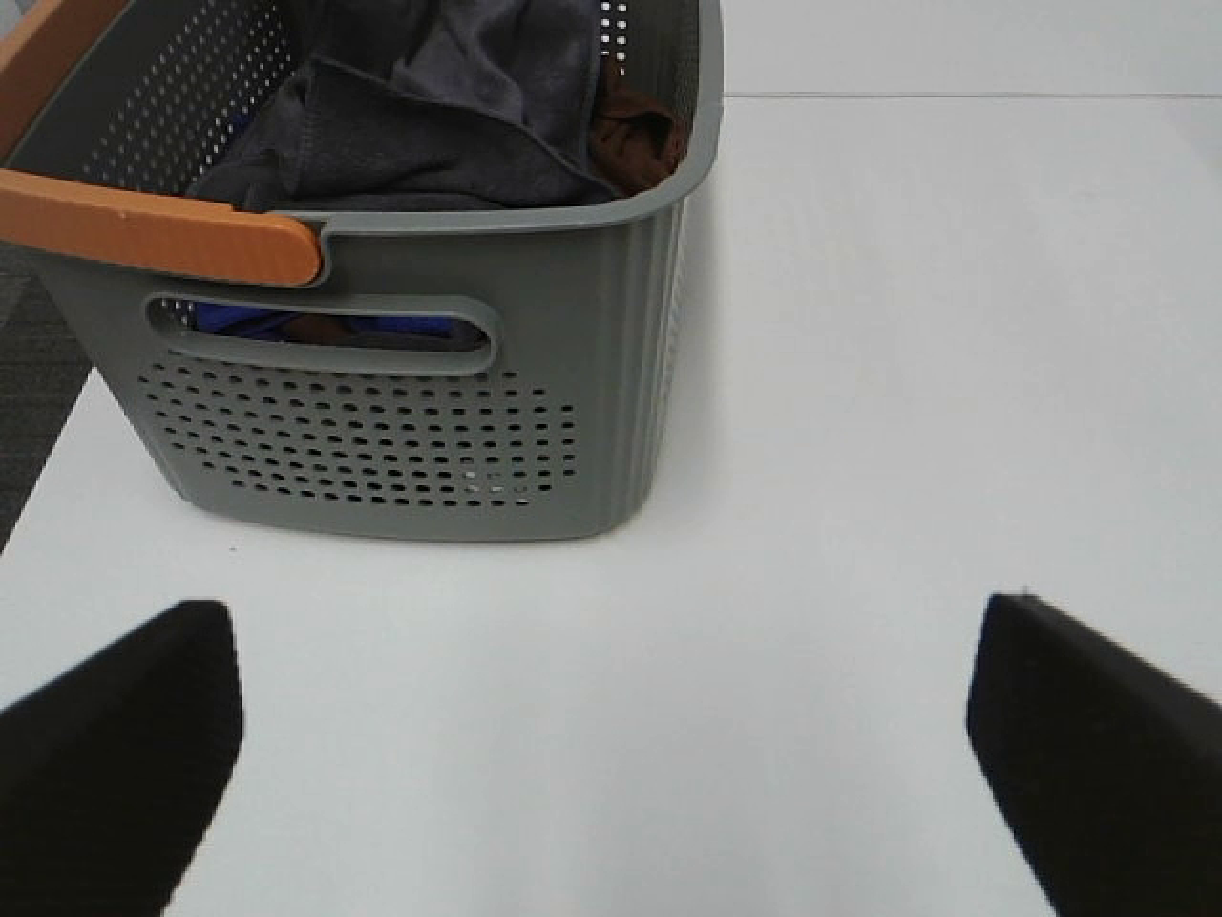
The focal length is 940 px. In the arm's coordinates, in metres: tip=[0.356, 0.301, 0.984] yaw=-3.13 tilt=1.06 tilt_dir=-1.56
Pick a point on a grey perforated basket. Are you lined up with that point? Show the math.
Grey perforated basket: pixel (411, 430)
Spot straight below the gripper: below the picture
Gap right in the picture ≈ -0.072 m
Gap up in the picture ≈ 0.179 m
Picture right, in the arm's axes = (cos(yaw), sin(yaw)) = (cos(-3.13), sin(-3.13)) = (-1.000, -0.012)
Picture up, in the arm's axes = (-sin(yaw), cos(yaw)) = (0.012, -1.000)
Move = gap right × picture right + gap up × picture up = -0.072 × (-1.000, -0.012) + 0.179 × (0.012, -1.000) = (0.074, -0.178) m
Target = tip + move = (0.356, 0.301) + (0.074, -0.178) = (0.430, 0.123) m
Distance to move = √(0.074² + (-0.178)²) = 0.193 m
Lined up (within 0.02 m)? 0.193 ≥ 0.02, so no
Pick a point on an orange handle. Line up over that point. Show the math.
Orange handle: pixel (155, 228)
Spot straight below the gripper: below the picture
Gap right in the picture ≈ -0.133 m
Gap up in the picture ≈ 0.175 m
Picture right, in the arm's axes = (cos(yaw), sin(yaw)) = (cos(-3.13), sin(-3.13)) = (-1.000, -0.012)
Picture up, in the arm's axes = (-sin(yaw), cos(yaw)) = (0.012, -1.000)
Move = gap right × picture right + gap up × picture up = -0.133 × (-1.000, -0.012) + 0.175 × (0.012, -1.000) = (0.135, -0.173) m
Target = tip + move = (0.356, 0.301) + (0.135, -0.173) = (0.491, 0.128) m
Distance to move = √(0.135² + (-0.173)²) = 0.219 m
Lined up to begin with (within 0.02 m)? 0.219 ≥ 0.02, so no
